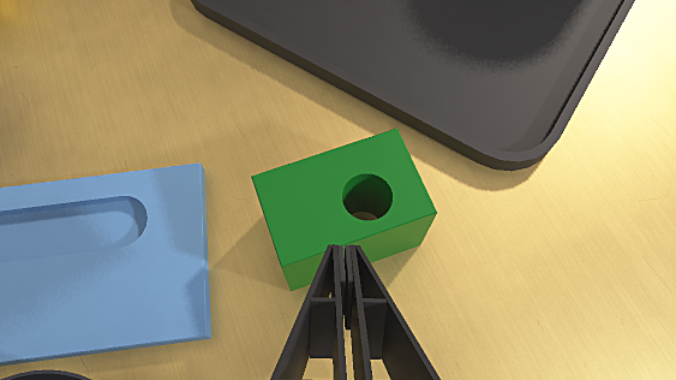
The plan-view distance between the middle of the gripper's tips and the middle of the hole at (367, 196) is 4.0 centimetres.
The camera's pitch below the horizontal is 67°.
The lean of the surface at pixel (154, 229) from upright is 90°.
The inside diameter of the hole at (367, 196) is 2.1 centimetres.
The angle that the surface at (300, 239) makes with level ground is 0°.
